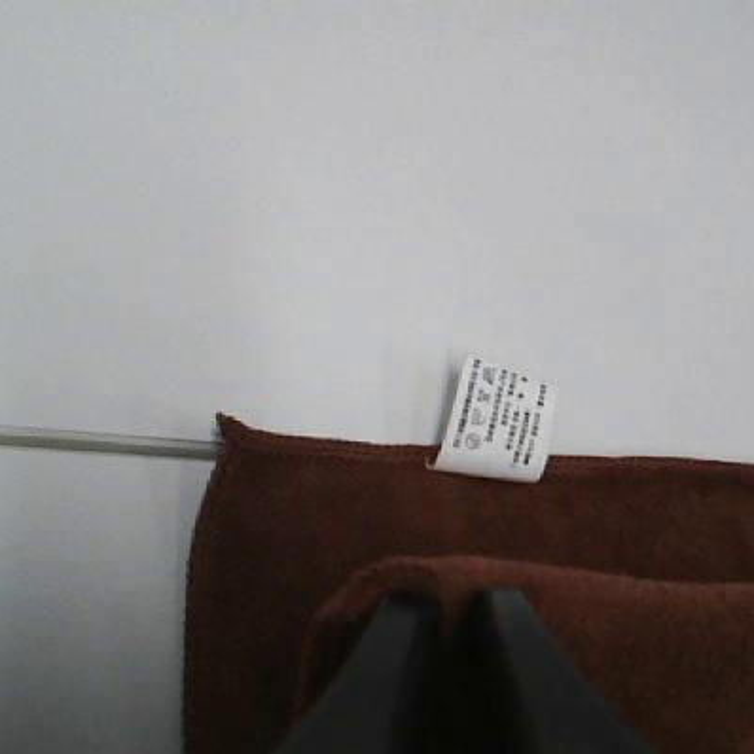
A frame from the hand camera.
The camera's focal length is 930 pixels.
**Check whether the width of the white tag near (495,419) is under 4.5 centimetres. (Y/N)**
Y

**Which is further into the scene, the white tag near (495,419) or the table near (27,436)?**
The white tag

**How far is it from the table near (27,436) over to the white tag near (495,419)? [centimeters] No need to be exact.**
10 centimetres

